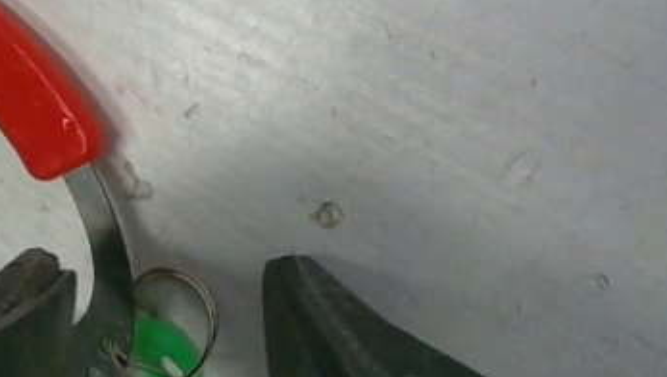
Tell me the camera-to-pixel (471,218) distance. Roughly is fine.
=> 14 cm.
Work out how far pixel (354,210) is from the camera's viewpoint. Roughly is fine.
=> 15 cm.
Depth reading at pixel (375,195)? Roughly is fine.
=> 14 cm.
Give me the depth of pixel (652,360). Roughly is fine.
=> 14 cm.
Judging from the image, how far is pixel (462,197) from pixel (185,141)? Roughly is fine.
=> 5 cm.
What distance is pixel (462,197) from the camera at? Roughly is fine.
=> 14 cm.
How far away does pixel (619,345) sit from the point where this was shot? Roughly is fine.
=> 14 cm.
